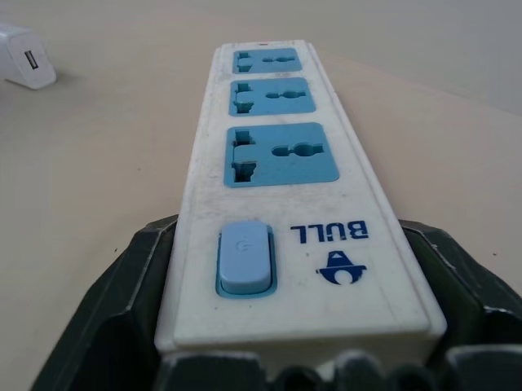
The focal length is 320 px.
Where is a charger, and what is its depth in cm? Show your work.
Pixel: (24, 66)
Edges: (28, 29), (28, 87)
Apparent size = 87 - 29 = 58 px
Physical size ≈ 3.9 cm
Depth = focal length * physical size / apparent size = 320 * 3.9 / 58 = 21.5 cm
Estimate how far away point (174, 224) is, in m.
0.082
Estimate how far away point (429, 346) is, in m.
0.061
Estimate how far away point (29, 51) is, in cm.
22.1
